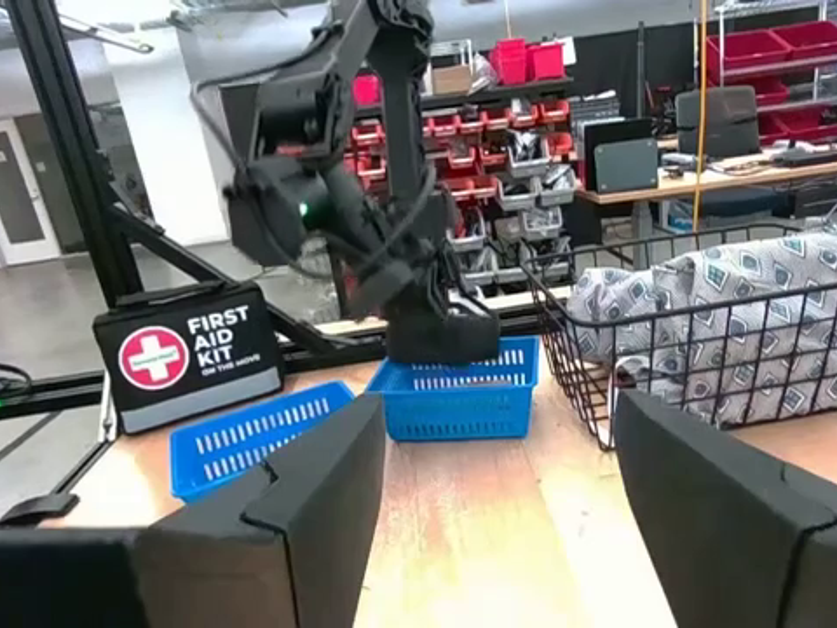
Q: Determine if the blue tray seen at [447, 403] is positioned left of the end effector. Write 1 for yes and 0 for no.
A: 1
Q: How far is it, along the gripper's heading, from the fingertips to the blue tray seen at [447, 403], in mm? A rough figure will do. Write numbers in words.
A: Three hundred twenty-seven millimetres.
